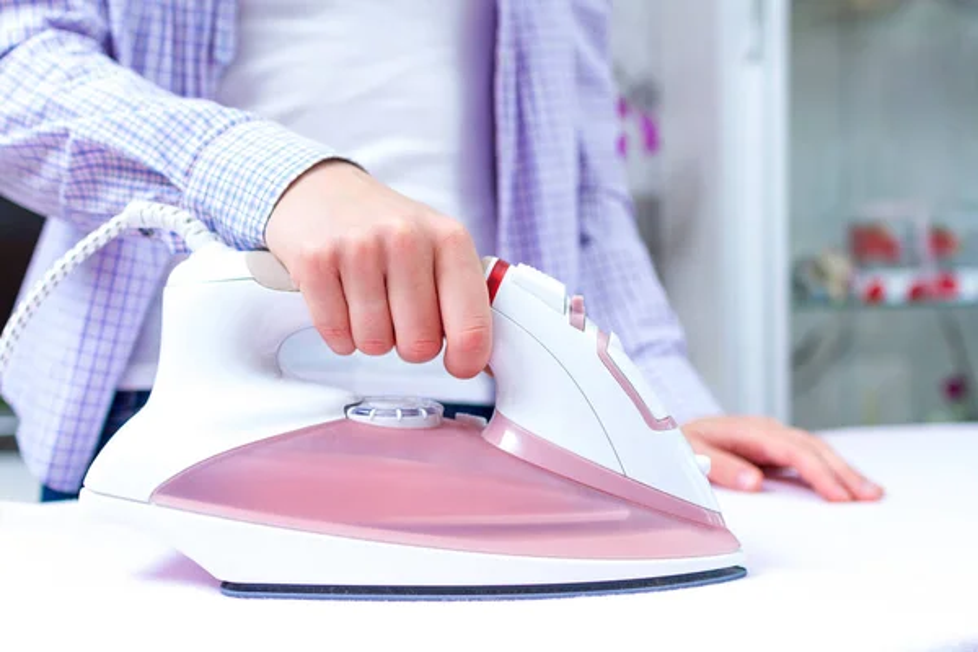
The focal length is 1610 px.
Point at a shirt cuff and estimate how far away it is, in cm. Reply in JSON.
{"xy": [248, 178], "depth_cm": 73.6}
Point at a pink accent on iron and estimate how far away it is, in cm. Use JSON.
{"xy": [436, 494], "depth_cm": 69.5}
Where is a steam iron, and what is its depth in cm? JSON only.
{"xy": [408, 457], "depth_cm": 70.3}
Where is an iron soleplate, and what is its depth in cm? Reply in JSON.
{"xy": [484, 590], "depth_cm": 68.6}
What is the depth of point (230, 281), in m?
0.70
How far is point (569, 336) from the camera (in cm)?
71.3
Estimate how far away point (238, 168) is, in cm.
74.5
